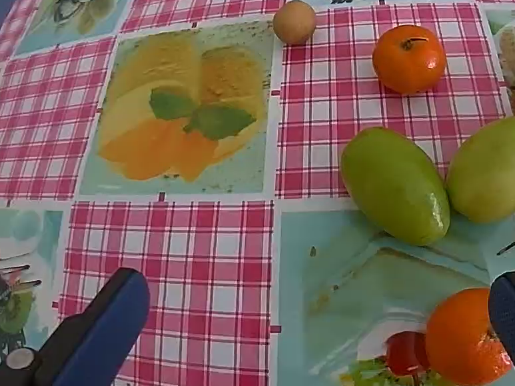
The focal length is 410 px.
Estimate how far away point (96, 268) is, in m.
0.19
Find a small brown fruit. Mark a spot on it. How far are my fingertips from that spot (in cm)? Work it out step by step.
Where the fingertips would meet: at (314, 257), depth ≈ 13.1 cm
Small brown fruit: at (294, 23), depth ≈ 22.5 cm
Ahead = object depth − fingertip depth = 22.5 − 13.1 = 9.4 cm
Right of the fingertips ≈ -1.2 cm
Down from the fingertips ≈ -10.8 cm
Distance = √(ahead² + right² + down²) = √(9.4² + (-1.2)² + (-10.8)²) = 14.4 cm
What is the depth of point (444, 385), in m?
0.15
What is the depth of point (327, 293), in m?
0.18
